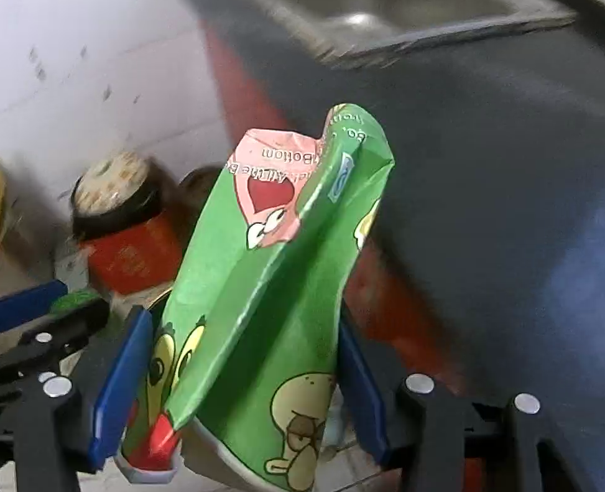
From where this photo was taken, how far away is the surface at [449, 224]?
A) 19.2 centimeters B) 12.2 centimeters
A)
From where this photo was taken, how far away is the surface at [138, 167]?
A) 50.1 centimeters B) 89.0 centimeters
B)
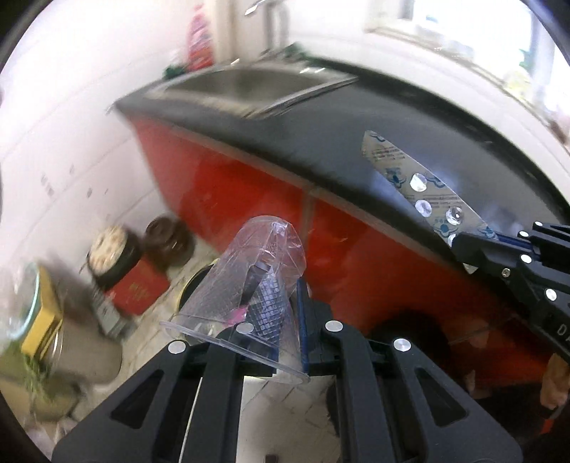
From where this photo was taken, how far away is the surface at [350, 299]?
A) 22.4 centimeters B) 45.2 centimeters
B)
From where this photo was taken, how far away is the surface at [405, 274]?
A) 28.2 centimeters B) 58.6 centimeters
A)
